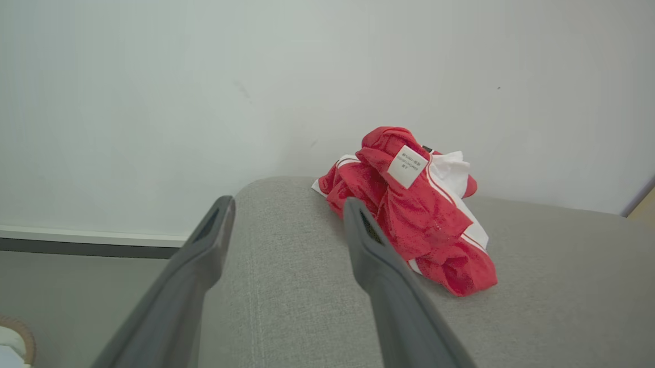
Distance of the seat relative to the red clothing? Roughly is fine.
127 mm
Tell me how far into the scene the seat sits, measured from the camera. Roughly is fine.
252 mm
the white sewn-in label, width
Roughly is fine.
27 mm
